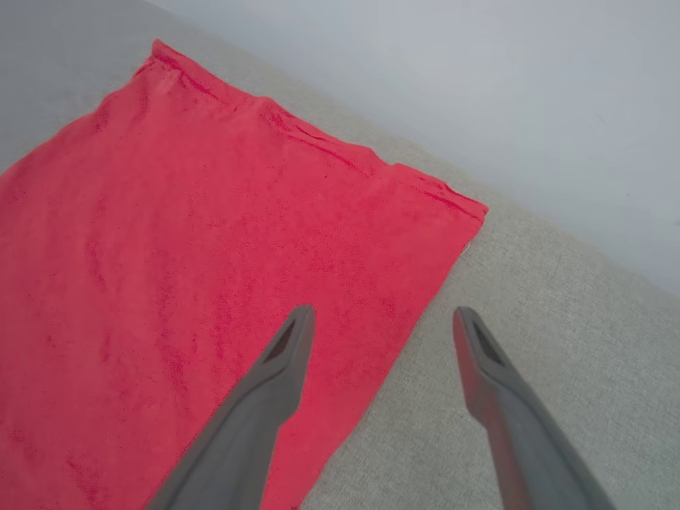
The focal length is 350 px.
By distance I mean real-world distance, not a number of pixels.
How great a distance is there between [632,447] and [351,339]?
211 mm

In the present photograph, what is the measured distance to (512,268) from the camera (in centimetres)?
27.6

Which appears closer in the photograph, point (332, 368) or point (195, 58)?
point (332, 368)

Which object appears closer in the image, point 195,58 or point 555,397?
point 555,397

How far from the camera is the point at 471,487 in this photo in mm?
202

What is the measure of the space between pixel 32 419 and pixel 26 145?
0.742 ft

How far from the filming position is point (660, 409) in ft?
0.76

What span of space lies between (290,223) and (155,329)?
4.48 inches

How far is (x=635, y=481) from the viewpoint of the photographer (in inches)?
8.20

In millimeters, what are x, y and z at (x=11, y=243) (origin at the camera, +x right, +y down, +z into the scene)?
(-229, -8, 258)

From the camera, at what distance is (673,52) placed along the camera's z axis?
0.860 feet

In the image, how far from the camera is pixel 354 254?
0.876 ft

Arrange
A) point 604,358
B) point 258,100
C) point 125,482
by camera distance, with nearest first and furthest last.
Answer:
1. point 125,482
2. point 604,358
3. point 258,100

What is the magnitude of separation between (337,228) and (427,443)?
0.16m

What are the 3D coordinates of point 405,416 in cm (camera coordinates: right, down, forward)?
(4.1, 10.3, 21.8)

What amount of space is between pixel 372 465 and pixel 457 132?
1.324ft

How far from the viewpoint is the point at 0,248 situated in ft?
0.84

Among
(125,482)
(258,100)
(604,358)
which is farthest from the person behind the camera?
(258,100)

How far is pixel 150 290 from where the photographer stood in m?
0.24

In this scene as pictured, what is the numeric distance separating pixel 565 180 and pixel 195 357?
0.45 metres

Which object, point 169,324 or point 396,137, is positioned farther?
point 396,137

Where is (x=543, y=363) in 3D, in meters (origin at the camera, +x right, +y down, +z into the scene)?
(0.147, 0.079, 0.239)

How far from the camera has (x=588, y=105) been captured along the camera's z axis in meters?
0.33
